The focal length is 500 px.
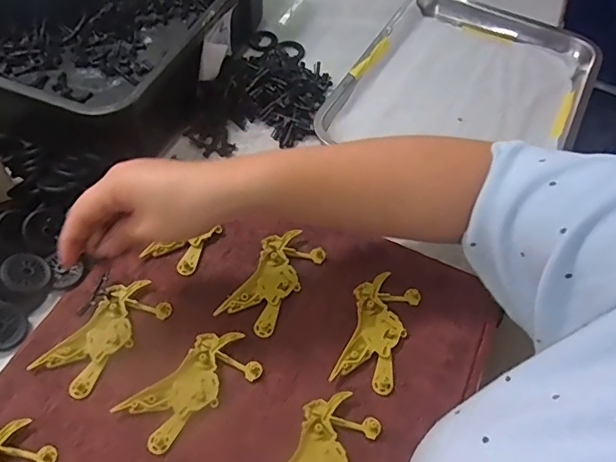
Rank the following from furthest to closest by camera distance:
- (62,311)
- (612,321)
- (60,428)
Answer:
(62,311) > (60,428) > (612,321)

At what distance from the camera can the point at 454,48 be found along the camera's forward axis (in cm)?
68.0

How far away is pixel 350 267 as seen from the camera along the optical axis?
0.46 meters

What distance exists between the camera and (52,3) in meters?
0.62

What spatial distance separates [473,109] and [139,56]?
0.41 metres

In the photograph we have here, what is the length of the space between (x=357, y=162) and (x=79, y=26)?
486 mm

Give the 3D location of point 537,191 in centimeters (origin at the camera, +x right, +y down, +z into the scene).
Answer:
(15.2, -2.6, 32.8)

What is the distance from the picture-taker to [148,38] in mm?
642

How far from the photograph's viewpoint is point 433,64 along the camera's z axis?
2.143 feet

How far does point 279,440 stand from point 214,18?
0.41 metres

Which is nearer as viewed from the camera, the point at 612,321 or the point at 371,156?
the point at 612,321

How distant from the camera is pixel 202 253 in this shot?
45.7 centimetres

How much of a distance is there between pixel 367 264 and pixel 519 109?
1.007ft

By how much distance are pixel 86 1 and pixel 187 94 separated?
237mm

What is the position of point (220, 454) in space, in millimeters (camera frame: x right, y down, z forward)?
(-64, 163, 361)

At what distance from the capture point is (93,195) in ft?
1.11

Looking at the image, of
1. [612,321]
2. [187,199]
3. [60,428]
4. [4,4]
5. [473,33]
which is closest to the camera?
[612,321]

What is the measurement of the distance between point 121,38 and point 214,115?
0.19 m

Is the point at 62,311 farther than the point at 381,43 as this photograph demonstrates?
No

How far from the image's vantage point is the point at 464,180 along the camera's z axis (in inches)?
14.13

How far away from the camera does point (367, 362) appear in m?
0.40

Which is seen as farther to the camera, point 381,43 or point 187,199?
point 381,43

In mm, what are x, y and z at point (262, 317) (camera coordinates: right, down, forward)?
(-39, 73, 421)
